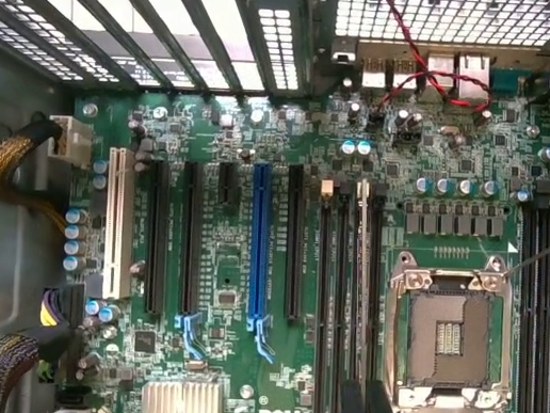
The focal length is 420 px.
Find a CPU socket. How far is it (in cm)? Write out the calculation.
Pixel: (450, 333)
Opposite edges: (383, 342), (511, 346)
Apparent span = sqrt((511 - 383)^2 + (346 - 342)^2) = 128 px
Real span: about 8.0 cm
Distance = focal length * real span / apparent span = 420 * 8.0 / 128 = 26.2 cm
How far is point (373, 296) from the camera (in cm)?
25.5
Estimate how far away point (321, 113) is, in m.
0.259
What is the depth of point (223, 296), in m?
0.253
